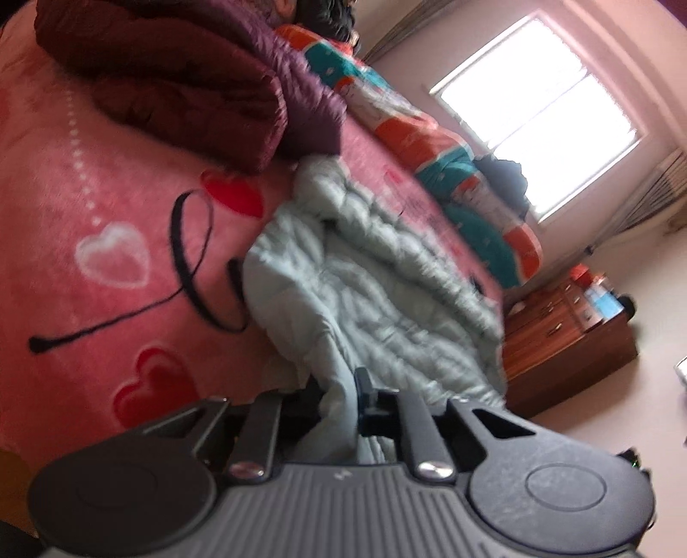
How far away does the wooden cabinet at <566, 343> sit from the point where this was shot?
approximately 129.3 centimetres
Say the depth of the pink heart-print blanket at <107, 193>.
approximately 19.0 centimetres
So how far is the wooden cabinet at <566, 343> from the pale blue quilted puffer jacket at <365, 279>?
approximately 146.0 centimetres
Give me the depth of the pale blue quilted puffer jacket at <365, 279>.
approximately 33.5 centimetres
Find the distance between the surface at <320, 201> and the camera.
approximately 34.7 centimetres
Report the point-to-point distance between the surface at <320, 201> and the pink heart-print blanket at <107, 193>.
approximately 22.7 centimetres
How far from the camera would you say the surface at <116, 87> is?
approximately 21.2 centimetres
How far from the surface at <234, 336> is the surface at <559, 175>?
approximately 265.0 centimetres
